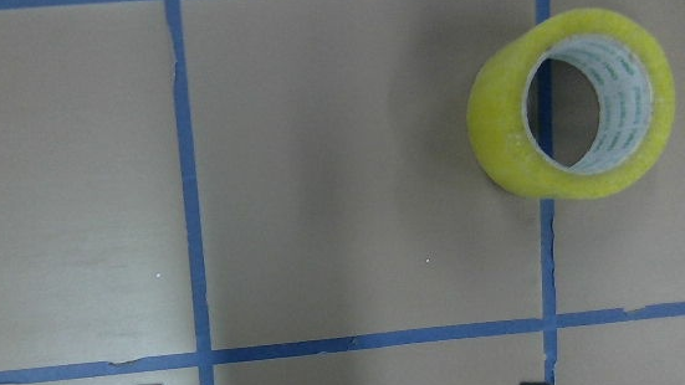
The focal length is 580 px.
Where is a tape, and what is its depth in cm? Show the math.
Position in the image: (623, 61)
Opposite edges: (571, 10), (571, 198)
Apparent size = 198 - 10 = 188 px
Actual size ≈ 10.9 cm
Depth = focal length × actual size / apparent size = 580 × 10.9 / 188 = 33.6 cm
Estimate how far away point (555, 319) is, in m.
0.406
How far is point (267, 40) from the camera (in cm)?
37.4
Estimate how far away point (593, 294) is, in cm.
40.6
